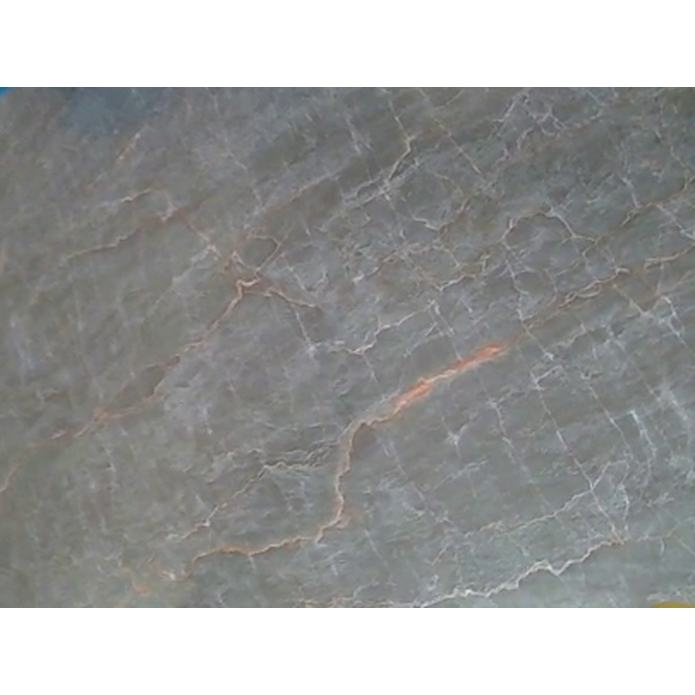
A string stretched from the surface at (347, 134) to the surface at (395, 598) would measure 8.1 inches.
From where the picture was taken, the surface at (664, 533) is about 9.2 inches away.
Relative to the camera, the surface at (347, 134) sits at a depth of 12.1 inches.
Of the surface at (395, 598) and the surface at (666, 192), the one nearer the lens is the surface at (666, 192).
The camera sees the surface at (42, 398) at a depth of 16.2 inches.
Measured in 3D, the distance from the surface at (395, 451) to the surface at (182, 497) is 5.0 inches.
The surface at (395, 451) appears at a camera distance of 11.3 inches.
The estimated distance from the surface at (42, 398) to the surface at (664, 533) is 13.9 inches.
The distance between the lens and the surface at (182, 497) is 13.6 inches.
